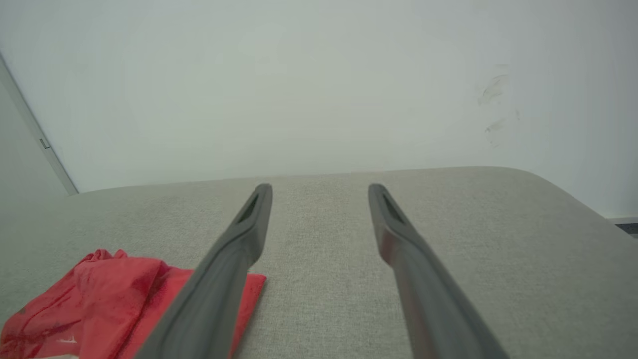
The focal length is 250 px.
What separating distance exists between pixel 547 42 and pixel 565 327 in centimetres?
61.5

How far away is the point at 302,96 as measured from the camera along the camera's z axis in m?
0.649

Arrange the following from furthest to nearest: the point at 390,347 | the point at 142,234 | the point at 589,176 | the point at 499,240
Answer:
1. the point at 589,176
2. the point at 142,234
3. the point at 499,240
4. the point at 390,347

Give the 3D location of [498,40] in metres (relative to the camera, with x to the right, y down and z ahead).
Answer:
(0.402, -0.303, 0.534)

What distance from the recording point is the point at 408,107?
2.051 feet

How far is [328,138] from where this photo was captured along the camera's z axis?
68.9 cm

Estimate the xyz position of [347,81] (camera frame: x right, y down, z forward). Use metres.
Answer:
(0.074, -0.238, 0.618)

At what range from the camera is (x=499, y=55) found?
54.7 centimetres

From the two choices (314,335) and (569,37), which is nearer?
(314,335)

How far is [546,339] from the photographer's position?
187 mm

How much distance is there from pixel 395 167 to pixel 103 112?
36.22 inches

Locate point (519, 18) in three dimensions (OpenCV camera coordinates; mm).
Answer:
(437, -340, 510)

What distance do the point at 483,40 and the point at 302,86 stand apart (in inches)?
16.89

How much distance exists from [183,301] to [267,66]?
655 mm

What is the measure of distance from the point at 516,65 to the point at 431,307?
2.336 ft

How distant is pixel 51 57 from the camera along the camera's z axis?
69.6 centimetres

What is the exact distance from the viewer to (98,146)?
0.815 m

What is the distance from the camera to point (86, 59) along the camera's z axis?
0.685 metres

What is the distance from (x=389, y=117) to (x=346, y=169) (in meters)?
0.188

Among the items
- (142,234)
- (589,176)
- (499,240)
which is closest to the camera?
(499,240)

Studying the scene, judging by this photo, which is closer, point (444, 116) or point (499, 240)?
point (499, 240)

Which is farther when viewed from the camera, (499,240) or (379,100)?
(379,100)

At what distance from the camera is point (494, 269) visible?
9.83 inches
